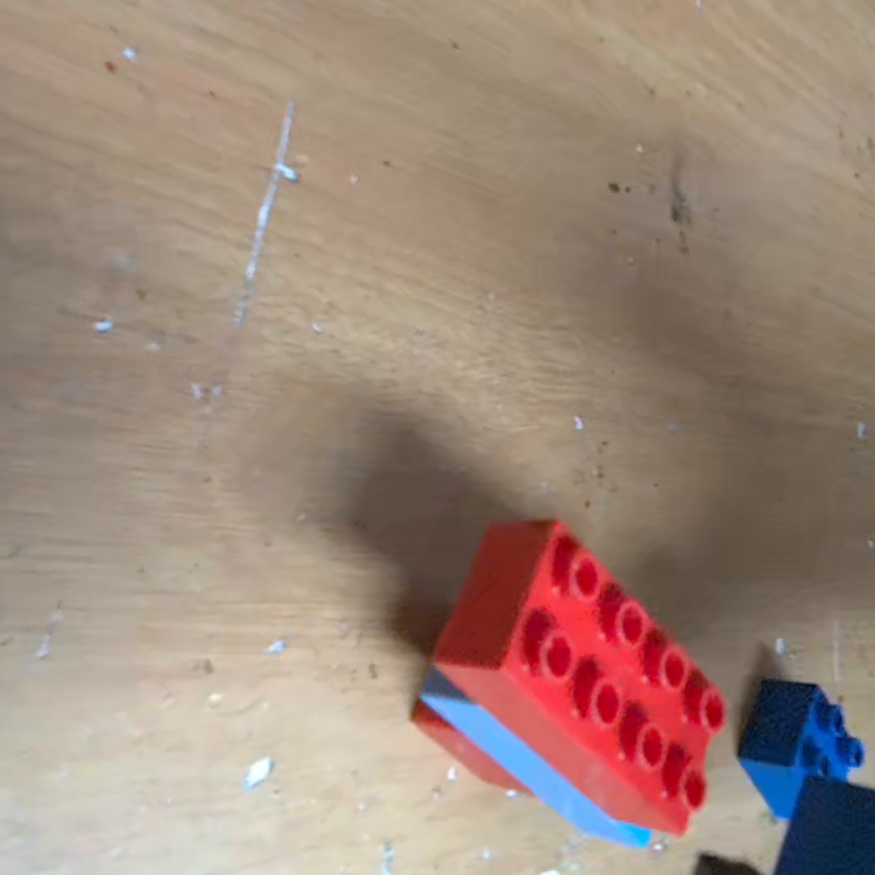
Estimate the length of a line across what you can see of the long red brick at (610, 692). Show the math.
Actual size ~ 6.4 cm
Endpoints: (470, 572), (704, 772)
Size in pixels = sqrt((704 - 470)**2 + (772 - 572)**2) = 308 px
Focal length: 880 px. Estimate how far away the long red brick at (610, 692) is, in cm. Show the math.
Depth = focal length * actual size / size in pixels = 880 * 6.4 / 308 = 18.3 cm
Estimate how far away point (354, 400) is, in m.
0.217
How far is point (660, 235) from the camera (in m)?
0.306
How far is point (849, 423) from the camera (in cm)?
37.7
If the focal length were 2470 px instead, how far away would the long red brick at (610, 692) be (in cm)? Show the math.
Depth = focal length * actual size / size in pixels = 2470 * 6.4 / 308 = 51.3 cm
